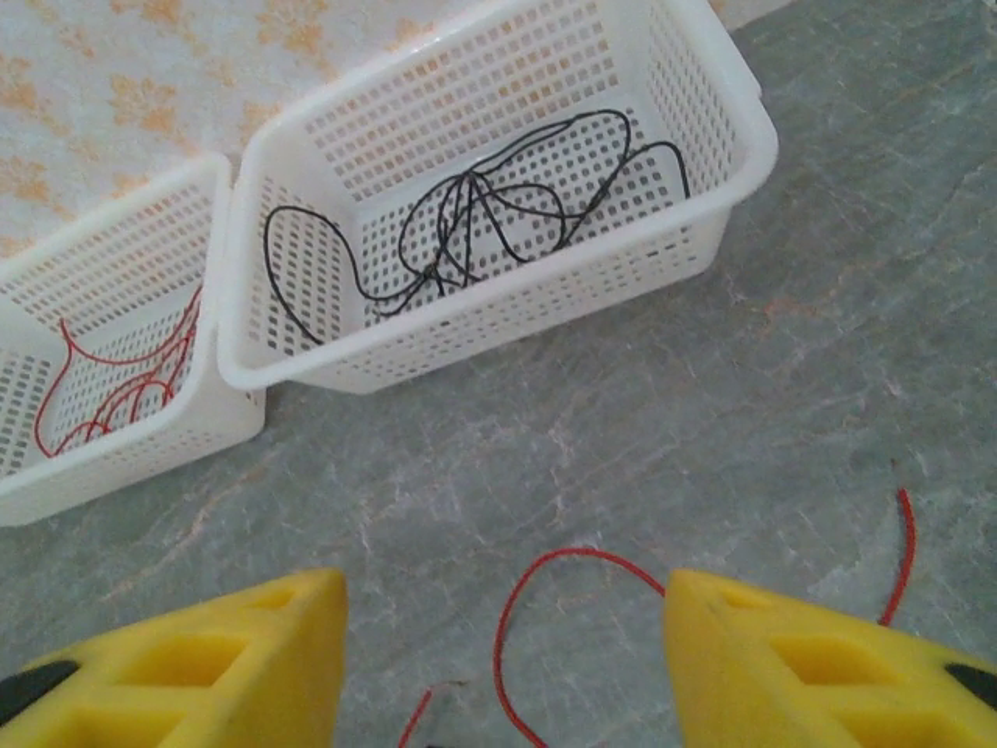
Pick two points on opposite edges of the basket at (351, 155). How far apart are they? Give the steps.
True size ≈ 35.2 cm
Edge pixels: (228, 271), (756, 80)
Apparent size = √((756 − 228)² + (271 − 80)²) = 561 px
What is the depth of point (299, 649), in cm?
7.4
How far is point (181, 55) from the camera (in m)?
0.451
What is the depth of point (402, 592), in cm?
37.9
